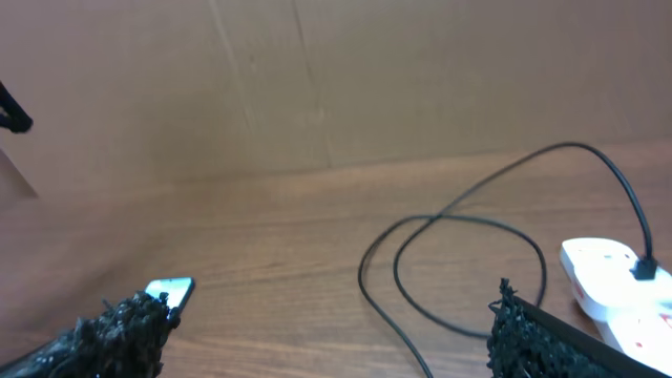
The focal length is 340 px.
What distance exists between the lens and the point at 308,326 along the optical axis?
39.3 centimetres

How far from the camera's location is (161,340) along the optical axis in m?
0.092

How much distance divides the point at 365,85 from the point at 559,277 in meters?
0.398

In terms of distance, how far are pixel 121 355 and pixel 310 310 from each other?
35.3 centimetres

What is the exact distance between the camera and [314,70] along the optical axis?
0.590 metres

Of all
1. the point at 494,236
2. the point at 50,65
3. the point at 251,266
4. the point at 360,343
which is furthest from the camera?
the point at 50,65

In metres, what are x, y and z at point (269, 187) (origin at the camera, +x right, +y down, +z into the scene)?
(-0.127, 0.001, 0.680)

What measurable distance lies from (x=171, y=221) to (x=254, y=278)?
0.277 meters

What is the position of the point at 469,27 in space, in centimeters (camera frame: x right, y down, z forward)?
(20.6, -24.0, 51.0)

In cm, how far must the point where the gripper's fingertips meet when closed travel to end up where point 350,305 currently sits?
32.9

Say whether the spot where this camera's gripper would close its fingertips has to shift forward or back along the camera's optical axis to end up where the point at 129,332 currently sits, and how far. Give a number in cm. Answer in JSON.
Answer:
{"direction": "back", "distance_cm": 1.8}

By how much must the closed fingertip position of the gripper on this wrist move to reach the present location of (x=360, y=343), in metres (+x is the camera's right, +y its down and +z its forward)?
(0.030, 0.131, 0.266)

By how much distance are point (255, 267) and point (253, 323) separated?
9.8 centimetres

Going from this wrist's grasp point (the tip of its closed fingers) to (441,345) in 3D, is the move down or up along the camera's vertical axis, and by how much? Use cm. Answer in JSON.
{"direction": "down", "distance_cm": 12.4}

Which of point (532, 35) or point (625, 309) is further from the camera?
point (532, 35)

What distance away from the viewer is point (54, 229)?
0.727 metres

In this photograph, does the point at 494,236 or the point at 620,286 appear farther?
the point at 494,236

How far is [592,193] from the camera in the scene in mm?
473

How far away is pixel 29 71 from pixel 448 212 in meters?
0.864

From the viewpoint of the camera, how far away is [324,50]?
569mm

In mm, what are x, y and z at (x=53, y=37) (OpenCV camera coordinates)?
(-534, -286, 644)

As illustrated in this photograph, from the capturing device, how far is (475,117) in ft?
1.913

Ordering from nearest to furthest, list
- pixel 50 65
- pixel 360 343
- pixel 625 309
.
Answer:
pixel 625 309 < pixel 360 343 < pixel 50 65

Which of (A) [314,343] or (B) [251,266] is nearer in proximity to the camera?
(A) [314,343]

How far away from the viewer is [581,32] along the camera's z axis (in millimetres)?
488

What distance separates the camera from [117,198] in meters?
0.790

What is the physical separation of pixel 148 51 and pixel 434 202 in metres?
0.577
